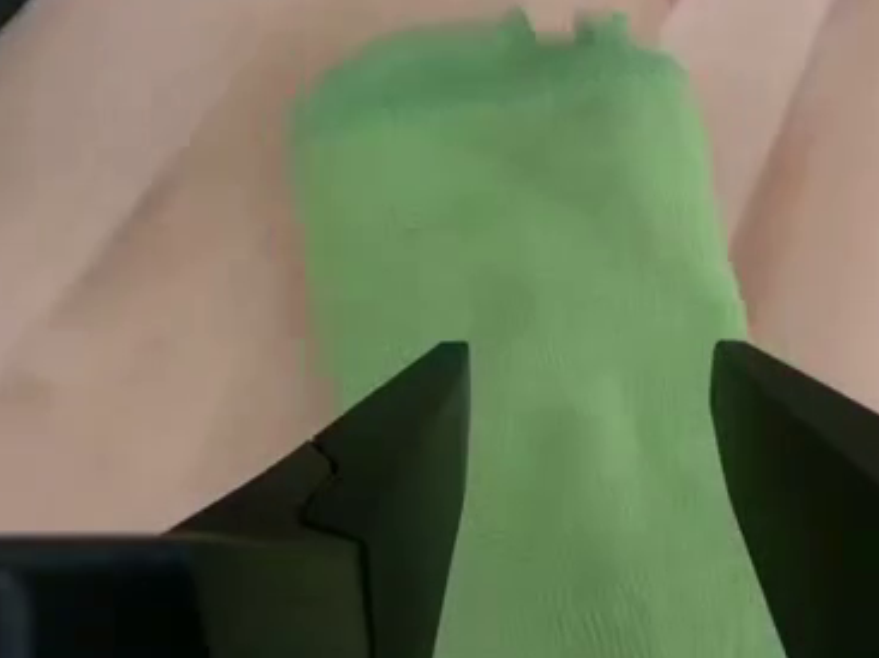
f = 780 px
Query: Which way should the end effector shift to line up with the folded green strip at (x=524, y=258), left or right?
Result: Left.
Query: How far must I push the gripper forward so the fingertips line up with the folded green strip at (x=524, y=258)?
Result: 81 mm.
